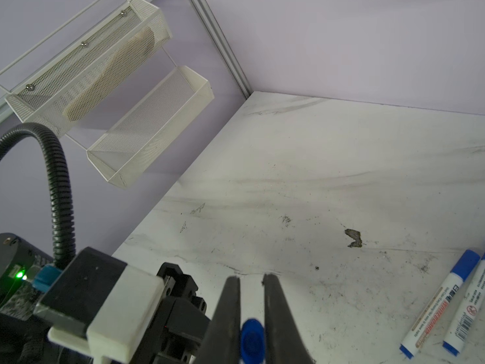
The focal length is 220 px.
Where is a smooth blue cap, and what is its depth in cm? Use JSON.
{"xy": [468, 259], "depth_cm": 26.0}
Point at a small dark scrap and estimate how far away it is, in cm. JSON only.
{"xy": [355, 234], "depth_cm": 34.7}
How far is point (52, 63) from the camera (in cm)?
47.9
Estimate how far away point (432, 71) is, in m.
0.365
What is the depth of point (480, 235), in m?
0.275
